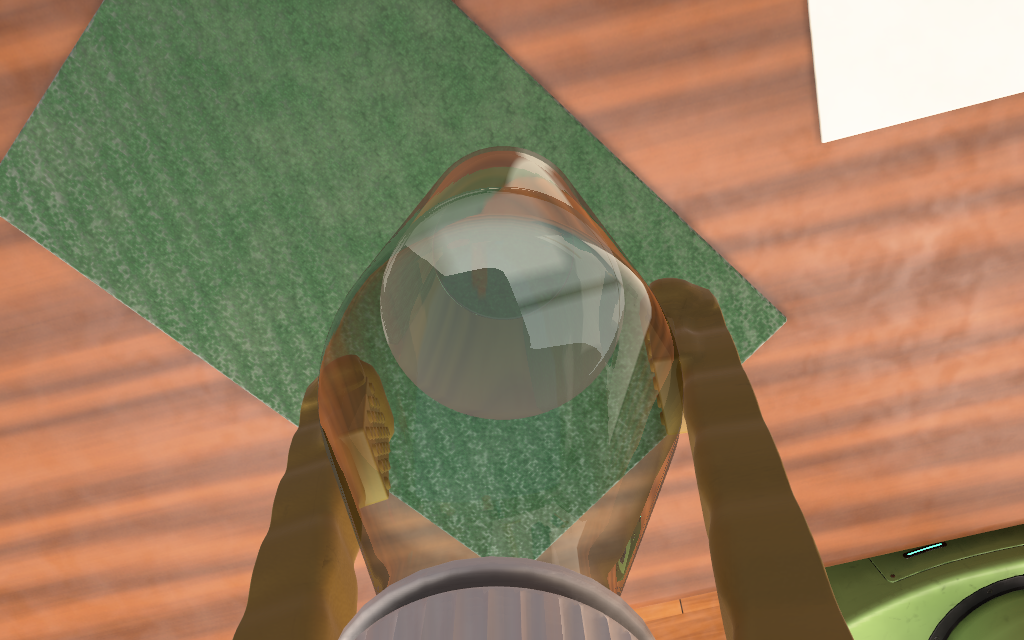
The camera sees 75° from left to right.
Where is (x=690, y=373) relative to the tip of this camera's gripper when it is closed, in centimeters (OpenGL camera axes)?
(3.4, 0.1, 4.4)

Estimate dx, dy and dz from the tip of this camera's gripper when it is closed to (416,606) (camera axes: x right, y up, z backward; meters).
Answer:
(-0.008, -0.012, 0.119)

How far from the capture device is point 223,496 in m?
0.663

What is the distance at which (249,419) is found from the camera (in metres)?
0.636

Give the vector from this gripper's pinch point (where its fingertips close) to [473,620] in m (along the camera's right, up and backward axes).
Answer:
(-0.003, -0.012, 0.122)

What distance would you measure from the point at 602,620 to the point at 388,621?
0.017m

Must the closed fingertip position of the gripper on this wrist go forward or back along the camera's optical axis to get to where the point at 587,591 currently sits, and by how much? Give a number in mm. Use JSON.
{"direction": "back", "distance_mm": 116}

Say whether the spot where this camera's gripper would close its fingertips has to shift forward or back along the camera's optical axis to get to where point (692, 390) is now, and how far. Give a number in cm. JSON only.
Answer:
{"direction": "back", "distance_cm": 5.2}

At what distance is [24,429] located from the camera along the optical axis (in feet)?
2.080

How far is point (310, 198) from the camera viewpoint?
563 millimetres

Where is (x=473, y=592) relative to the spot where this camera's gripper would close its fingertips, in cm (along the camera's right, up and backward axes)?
(-0.3, -1.0, 11.9)

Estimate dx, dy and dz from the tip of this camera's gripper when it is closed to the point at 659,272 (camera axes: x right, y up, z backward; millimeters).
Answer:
(130, 53, -418)

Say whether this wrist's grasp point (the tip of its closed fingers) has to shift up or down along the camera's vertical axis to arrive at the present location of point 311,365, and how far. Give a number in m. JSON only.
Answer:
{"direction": "down", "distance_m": 0.030}

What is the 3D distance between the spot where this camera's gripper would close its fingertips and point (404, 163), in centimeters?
41.7

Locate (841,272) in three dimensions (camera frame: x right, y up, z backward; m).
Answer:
(0.297, 0.043, -0.603)

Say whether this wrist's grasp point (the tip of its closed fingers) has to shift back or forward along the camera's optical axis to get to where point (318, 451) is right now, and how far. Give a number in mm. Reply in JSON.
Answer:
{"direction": "back", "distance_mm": 37}

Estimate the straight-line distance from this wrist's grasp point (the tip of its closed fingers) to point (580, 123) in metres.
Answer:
0.419

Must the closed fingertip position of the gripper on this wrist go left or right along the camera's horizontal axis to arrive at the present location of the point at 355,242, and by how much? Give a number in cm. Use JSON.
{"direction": "left", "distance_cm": 13.5}
